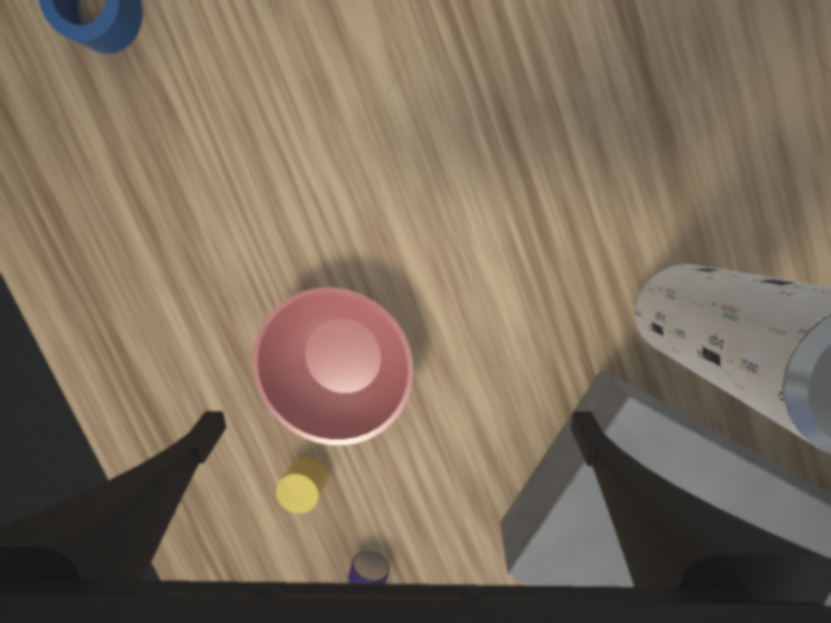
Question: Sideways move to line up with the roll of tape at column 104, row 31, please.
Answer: 6.7 inches left

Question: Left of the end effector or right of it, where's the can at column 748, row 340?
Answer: right

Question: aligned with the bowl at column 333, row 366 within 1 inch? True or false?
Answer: false

